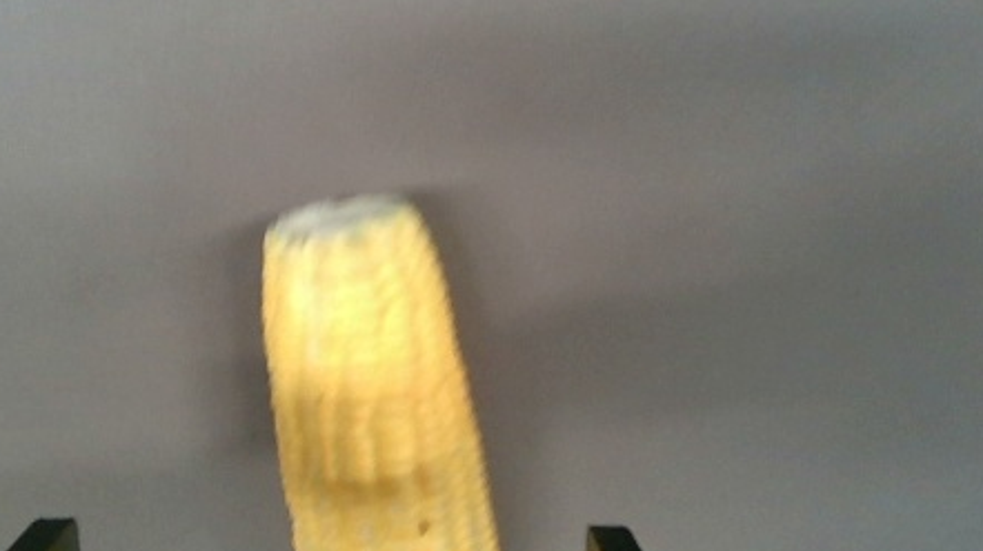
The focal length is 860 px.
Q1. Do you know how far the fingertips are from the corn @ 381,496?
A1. About 3.0cm.

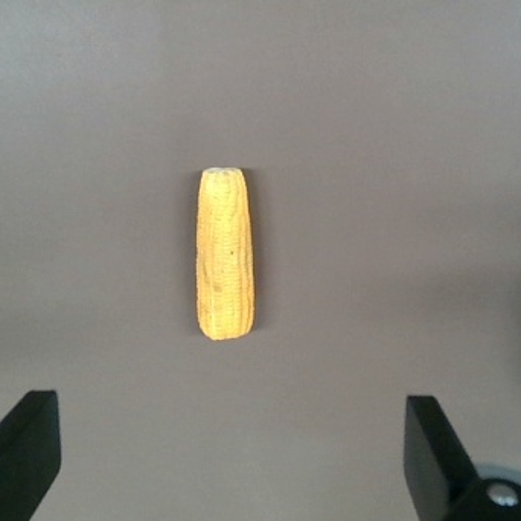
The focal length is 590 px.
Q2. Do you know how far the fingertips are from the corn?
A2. About 35.0cm.

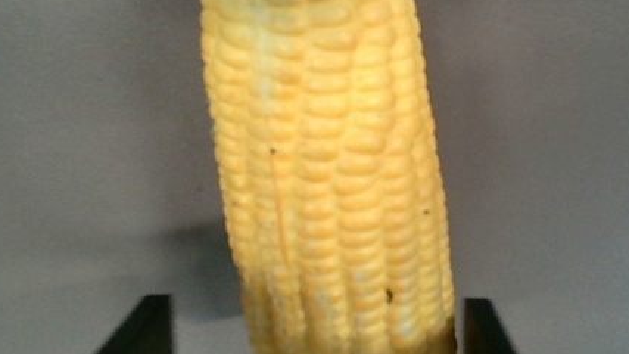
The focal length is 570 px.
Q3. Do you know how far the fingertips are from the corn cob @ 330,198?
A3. About 7.4cm.

